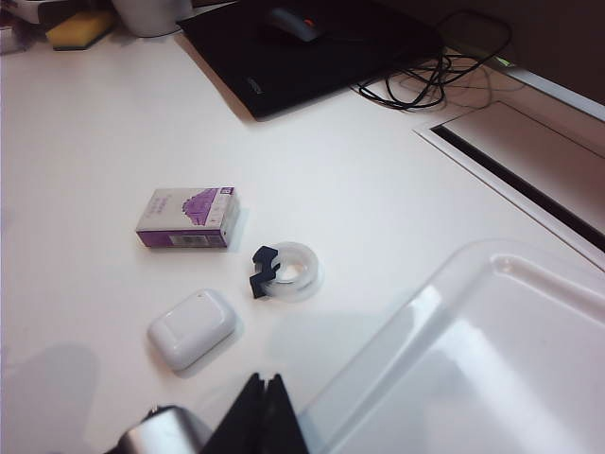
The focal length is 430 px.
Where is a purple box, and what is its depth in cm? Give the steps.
Pixel: (186, 218)
Endpoints: (140, 217), (236, 217)
Apparent size = 236 - 140 = 96 px
Physical size ≈ 8.1 cm
Distance = focal length × physical size / apparent size = 430 × 8.1 / 96 = 36.3 cm
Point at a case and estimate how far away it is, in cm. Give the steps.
Pixel: (191, 327)
Endpoints: (176, 305), (211, 351)
Apparent size = √((211 - 176)² + (351 - 305)²) = 58 px
Physical size ≈ 4.2 cm
Distance = focal length × physical size / apparent size = 430 × 4.2 / 58 = 31.1 cm
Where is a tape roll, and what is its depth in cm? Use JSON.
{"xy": [288, 270], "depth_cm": 33.4}
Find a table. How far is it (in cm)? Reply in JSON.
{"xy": [95, 189], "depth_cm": 45.6}
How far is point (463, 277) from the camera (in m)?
0.319
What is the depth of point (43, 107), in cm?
61.4
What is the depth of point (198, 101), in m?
0.567
